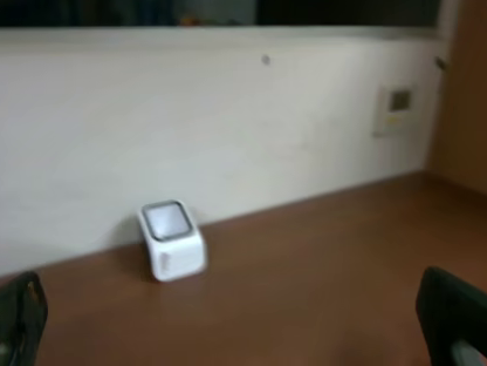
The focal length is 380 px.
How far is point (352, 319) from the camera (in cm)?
56.2
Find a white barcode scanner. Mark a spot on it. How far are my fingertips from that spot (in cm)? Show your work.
Where the fingertips would meet: pixel (229, 290), depth ≈ 9.5 cm
White barcode scanner: pixel (177, 248), depth ≈ 61.9 cm
Ahead = object depth - fingertip depth = 61.9 - 9.5 = 52.4 cm
Right of the fingertips ≈ -9.1 cm
Down from the fingertips ≈ 11.7 cm
Total distance = sqrt(ahead^2 + right^2 + down^2) = sqrt(52.4^2 + (-9.1)^2 + 11.7^2) = 54.5 cm
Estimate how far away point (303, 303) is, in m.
0.593
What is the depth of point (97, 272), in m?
0.644
